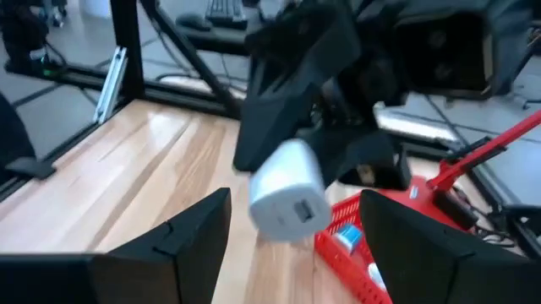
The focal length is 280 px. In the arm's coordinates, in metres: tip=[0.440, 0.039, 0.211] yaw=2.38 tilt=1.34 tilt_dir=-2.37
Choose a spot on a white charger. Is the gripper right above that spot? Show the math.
White charger: pixel (287, 196)
Where the gripper would land: (297, 200)
Offset right in the picture ≈ -0.007 m
Offset up in the picture ≈ -0.008 m
Picture right, in the arm's axes = (cos(yaw), sin(yaw)) = (cos(2.38), sin(2.38)) = (-0.724, 0.690)
Picture up, in the arm's axes = (-sin(yaw), cos(yaw)) = (-0.690, -0.724)
Move = offset right · picture right + offset up · picture up = -0.007 · (-0.724, 0.690) + (-0.008) · (-0.690, -0.724) = (0.011, 0.001) m
Goal = tip + move = (0.440, 0.039) + (0.011, 0.001) = (0.451, 0.040) m
Length of the move = √(0.011² + 0.001²) = 0.011 m
Lined up (within 0.02 m)? 0.011 < 0.02, so yes
